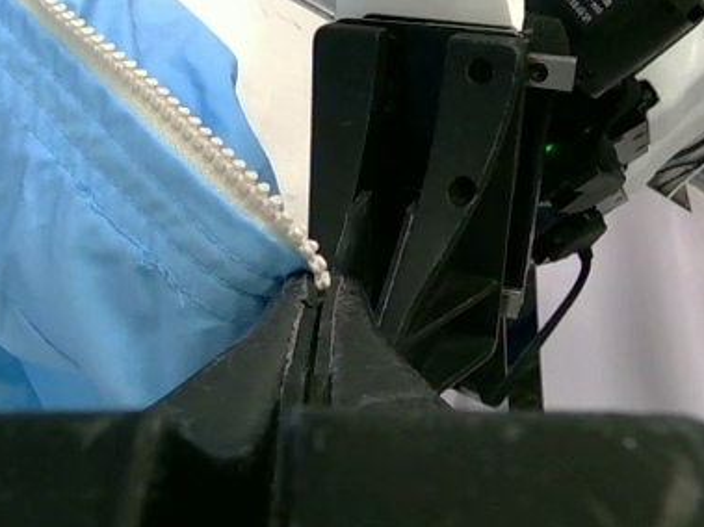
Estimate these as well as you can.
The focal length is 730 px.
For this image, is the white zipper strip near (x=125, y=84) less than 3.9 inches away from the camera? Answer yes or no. no
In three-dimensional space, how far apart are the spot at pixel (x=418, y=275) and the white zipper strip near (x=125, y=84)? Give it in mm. Around 88 millimetres.
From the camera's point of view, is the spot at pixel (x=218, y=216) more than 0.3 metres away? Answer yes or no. no
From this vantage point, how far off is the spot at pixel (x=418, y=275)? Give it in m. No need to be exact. Approximately 0.20 metres.
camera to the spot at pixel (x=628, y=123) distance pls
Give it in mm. Estimated at 332 millimetres.
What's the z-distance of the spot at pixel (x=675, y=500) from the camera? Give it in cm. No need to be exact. The depth is 3 centimetres.
